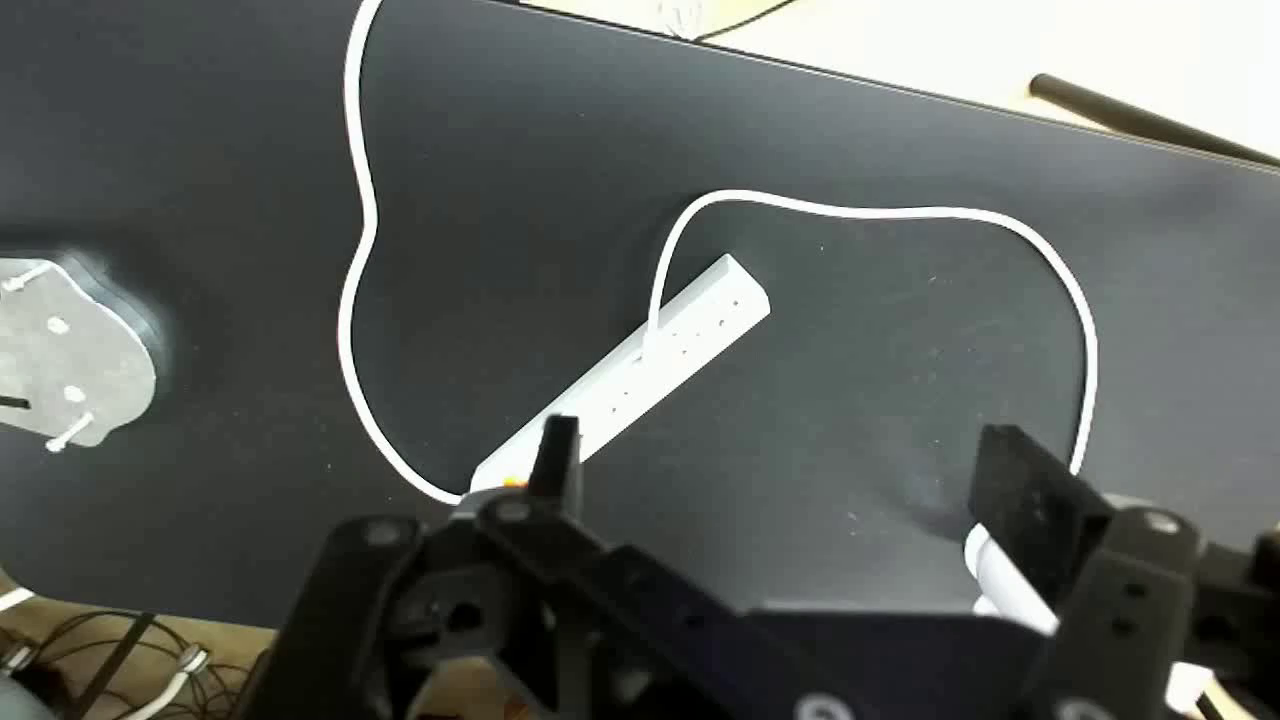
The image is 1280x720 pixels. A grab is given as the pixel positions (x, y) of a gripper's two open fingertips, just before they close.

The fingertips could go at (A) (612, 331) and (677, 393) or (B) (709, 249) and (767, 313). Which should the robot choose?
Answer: A

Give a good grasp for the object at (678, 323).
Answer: [[620, 325], [695, 378]]

